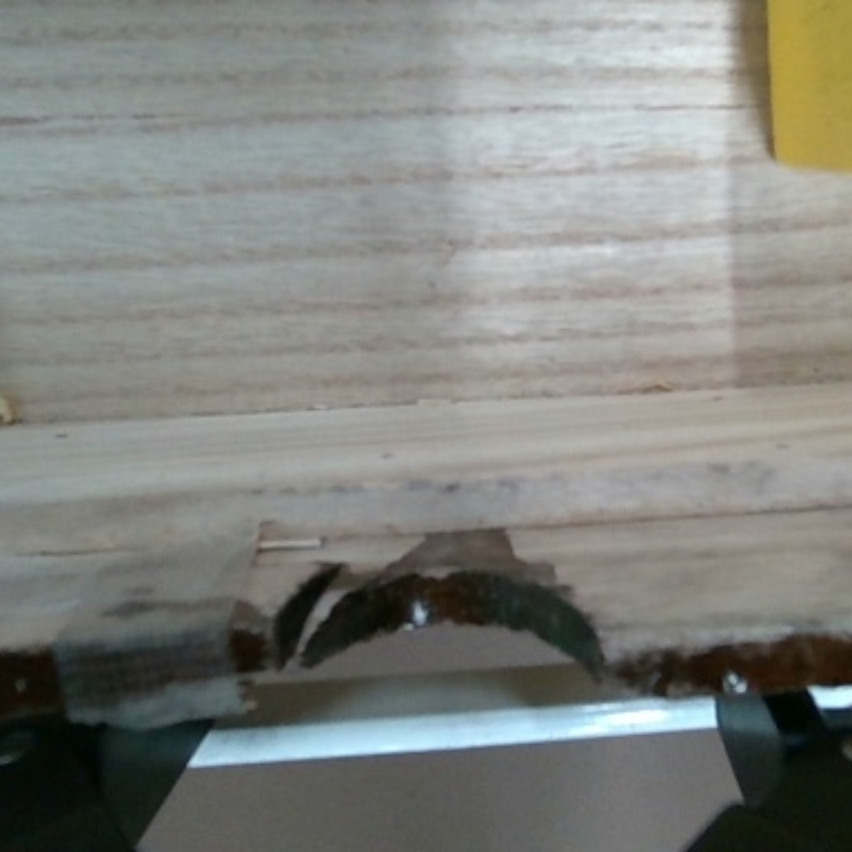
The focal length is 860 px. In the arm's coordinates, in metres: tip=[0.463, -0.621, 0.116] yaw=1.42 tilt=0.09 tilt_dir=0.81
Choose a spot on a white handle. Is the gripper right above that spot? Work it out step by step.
White handle: pixel (464, 722)
Spot straight below the gripper: (463, 654)
Error right in the image ≈ -0.001 m
Error up in the image ≈ -0.009 m
Image right, in the arm's axes = (cos(yaw), sin(yaw)) = (cos(1.42), sin(1.42)) = (0.150, 0.989)
Image up, in the arm's axes = (-sin(yaw), cos(yaw)) = (-0.989, 0.150)
Move = error right × image right + error up × image up = -0.001 × (0.150, 0.989) + (-0.009) × (-0.989, 0.150) = (0.009, -0.002) m
Target = tip + move = (0.463, -0.621) + (0.009, -0.002) = (0.472, -0.623) m
Length of the move = √(0.009² + (-0.002)²) = 0.009 m
Lined up (within 0.02 m)? 0.009 < 0.02, so yes
